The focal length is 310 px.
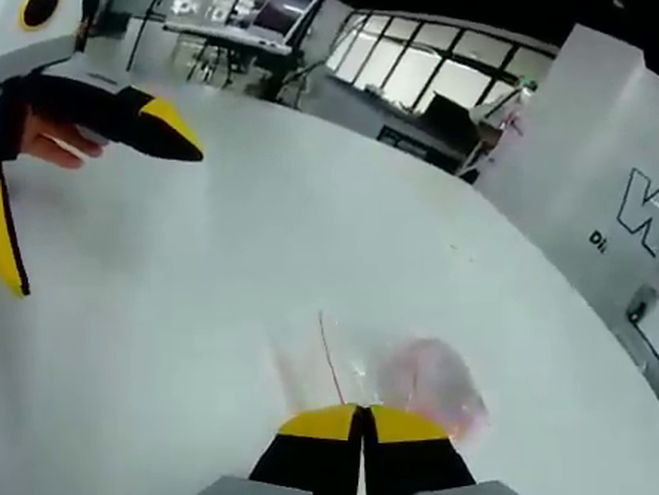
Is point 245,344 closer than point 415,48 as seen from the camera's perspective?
Yes

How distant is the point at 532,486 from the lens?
0.147 m

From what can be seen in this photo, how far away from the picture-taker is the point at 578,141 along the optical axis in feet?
6.424

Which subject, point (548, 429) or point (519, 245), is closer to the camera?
point (548, 429)

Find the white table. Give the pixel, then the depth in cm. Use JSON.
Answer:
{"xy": [159, 337], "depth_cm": 14.7}

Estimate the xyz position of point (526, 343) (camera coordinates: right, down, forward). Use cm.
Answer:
(24.1, 11.6, 31.8)

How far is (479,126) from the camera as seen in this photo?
97.97 inches

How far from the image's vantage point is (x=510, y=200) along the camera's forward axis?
2501mm

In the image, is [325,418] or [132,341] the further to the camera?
[132,341]

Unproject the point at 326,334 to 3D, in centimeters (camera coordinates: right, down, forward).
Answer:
(-0.2, 5.8, 20.5)

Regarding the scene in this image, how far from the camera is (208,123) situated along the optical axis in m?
0.416

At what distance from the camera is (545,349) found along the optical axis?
1.083 ft

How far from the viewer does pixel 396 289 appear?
0.286 metres

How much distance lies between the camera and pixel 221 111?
1.608ft

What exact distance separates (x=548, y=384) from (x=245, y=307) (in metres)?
0.331

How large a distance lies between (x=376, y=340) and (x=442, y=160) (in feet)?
9.482

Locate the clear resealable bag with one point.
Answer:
(418,378)

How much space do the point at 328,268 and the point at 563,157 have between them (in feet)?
9.275

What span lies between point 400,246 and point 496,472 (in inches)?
10.39
